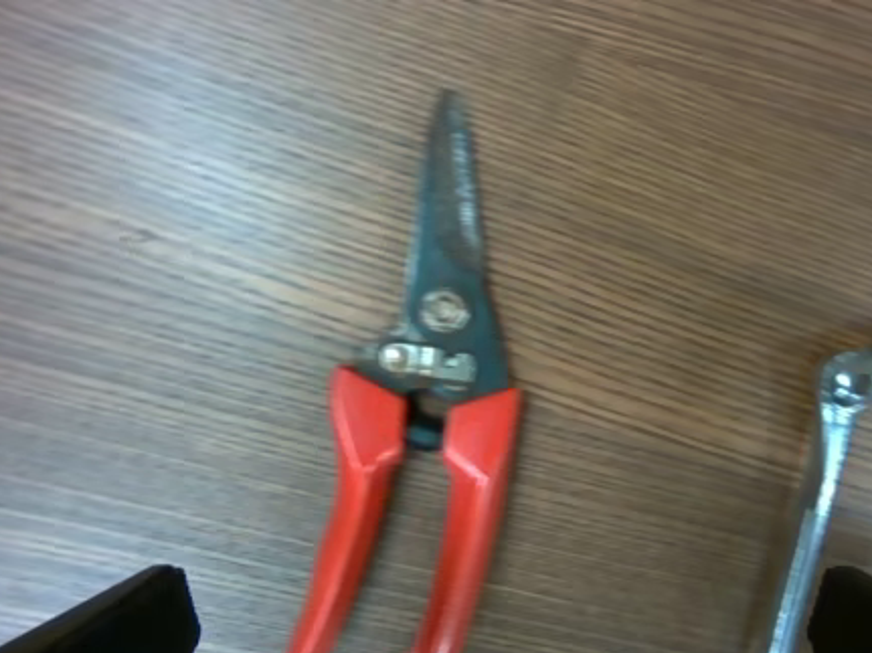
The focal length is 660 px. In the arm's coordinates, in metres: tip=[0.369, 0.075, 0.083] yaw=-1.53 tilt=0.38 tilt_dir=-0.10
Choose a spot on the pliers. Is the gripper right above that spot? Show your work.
Pliers: pixel (423, 393)
Going straight down, the gripper lands at: (488, 470)
Gap right in the image ~ -0.017 m
Gap up in the image ~ 0.020 m
Image right, in the arm's axes = (cos(yaw), sin(yaw)) = (cos(-1.53), sin(-1.53)) = (0.041, -0.999)
Image up, in the arm's axes = (-sin(yaw), cos(yaw)) = (0.999, 0.041)
Move = gap right * image right + gap up * image up = -0.017 * (0.041, -0.999) + 0.020 * (0.999, 0.041) = (0.019, 0.018) m
New position = tip + move = (0.369, 0.075) + (0.019, 0.018) = (0.388, 0.093) m
Distance to move = sqrt(0.019**2 + 0.018**2) = 0.026 m
Lined up (within 0.02 m)? 0.026 >= 0.02, so no
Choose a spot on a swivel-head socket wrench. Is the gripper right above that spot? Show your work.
Swivel-head socket wrench: pixel (864, 375)
Going straight down, the gripper lands at: (488, 470)
Gap right in the image ~ 0.105 m
Gap up in the image ~ 0.026 m
Image right, in the arm's axes = (cos(yaw), sin(yaw)) = (cos(-1.53), sin(-1.53)) = (0.041, -0.999)
Image up, in the arm's axes = (-sin(yaw), cos(yaw)) = (0.999, 0.041)
Move = gap right * image right + gap up * image up = 0.105 * (0.041, -0.999) + 0.026 * (0.999, 0.041) = (0.030, -0.104) m
New position = tip + move = (0.369, 0.075) + (0.030, -0.104) = (0.399, -0.029) m
Distance to move = sqrt(0.030**2 + (-0.104)**2) = 0.108 m
Lined up (within 0.02 m)? 0.108 >= 0.02, so no
